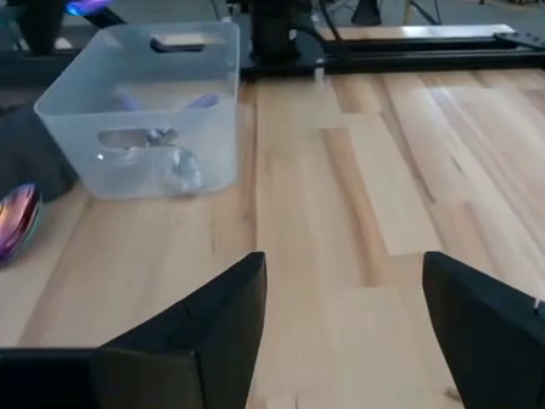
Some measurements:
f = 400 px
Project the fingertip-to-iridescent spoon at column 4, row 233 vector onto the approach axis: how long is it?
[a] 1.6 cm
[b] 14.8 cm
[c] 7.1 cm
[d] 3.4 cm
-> b
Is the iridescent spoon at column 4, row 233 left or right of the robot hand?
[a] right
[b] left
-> b
